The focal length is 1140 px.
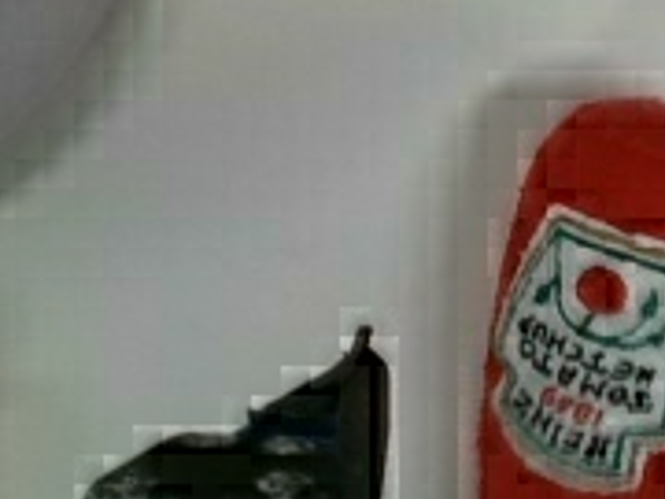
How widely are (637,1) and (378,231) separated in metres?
0.095

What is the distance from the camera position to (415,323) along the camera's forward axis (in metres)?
0.314

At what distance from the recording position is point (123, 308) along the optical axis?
0.325 meters

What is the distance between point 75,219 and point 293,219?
2.42 inches

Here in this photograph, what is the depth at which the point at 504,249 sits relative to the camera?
0.310 metres

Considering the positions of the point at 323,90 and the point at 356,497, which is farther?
the point at 323,90

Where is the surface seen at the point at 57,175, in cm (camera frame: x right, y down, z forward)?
(-7.7, -2.1, 32.7)

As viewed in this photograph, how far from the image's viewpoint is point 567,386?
0.917 ft

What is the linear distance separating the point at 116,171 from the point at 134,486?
0.214m

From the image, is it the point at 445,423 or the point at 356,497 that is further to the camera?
the point at 445,423

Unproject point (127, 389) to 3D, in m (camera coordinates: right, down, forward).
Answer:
(-0.056, 0.039, 0.325)

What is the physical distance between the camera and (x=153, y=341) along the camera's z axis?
1.062 ft

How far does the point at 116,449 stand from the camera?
0.325 m

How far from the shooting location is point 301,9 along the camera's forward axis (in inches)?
12.51

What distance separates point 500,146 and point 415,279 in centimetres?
4.4

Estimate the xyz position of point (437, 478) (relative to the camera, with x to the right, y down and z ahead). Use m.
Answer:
(0.029, 0.062, 0.314)

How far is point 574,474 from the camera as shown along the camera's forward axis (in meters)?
0.283

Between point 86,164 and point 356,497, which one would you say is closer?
point 356,497

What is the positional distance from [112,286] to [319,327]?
0.194ft

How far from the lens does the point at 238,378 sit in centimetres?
32.1
